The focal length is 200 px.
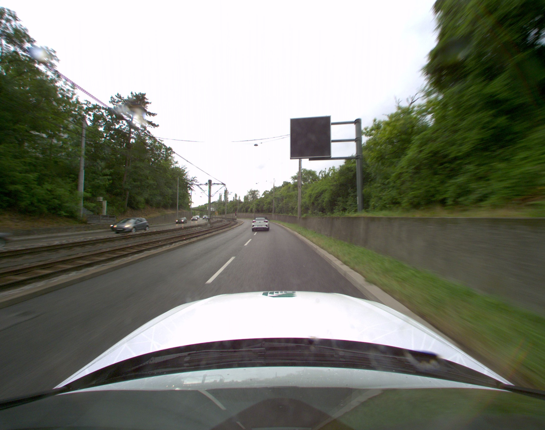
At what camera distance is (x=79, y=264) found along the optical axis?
21.3 ft

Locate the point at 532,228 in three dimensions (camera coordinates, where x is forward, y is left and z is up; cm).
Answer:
(262, -329, -19)

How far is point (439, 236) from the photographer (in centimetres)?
410

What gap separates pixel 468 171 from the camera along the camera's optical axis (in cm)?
572

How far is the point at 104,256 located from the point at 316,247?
9116mm

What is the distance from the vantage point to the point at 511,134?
5.10 meters

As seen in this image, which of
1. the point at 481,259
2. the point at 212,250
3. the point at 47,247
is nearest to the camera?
the point at 481,259

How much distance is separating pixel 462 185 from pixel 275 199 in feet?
164

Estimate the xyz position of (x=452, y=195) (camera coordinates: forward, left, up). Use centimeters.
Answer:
(633, -548, 55)

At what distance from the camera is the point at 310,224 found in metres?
17.7

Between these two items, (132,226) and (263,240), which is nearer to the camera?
(263,240)

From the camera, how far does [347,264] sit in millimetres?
5587

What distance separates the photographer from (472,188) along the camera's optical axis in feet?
17.4

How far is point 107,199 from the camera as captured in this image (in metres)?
29.0

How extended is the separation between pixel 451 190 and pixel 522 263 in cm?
387

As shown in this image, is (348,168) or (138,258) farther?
(348,168)

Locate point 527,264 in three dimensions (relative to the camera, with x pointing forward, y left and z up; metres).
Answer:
(2.63, -3.24, -0.65)

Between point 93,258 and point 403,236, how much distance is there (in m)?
11.2

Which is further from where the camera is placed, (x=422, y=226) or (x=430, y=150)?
(x=430, y=150)

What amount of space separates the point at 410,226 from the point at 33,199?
26.7 meters

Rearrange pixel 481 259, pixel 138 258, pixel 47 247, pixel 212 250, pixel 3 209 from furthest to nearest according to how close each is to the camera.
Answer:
pixel 3 209, pixel 47 247, pixel 212 250, pixel 138 258, pixel 481 259

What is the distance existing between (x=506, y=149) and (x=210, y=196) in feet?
98.9

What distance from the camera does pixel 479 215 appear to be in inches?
136
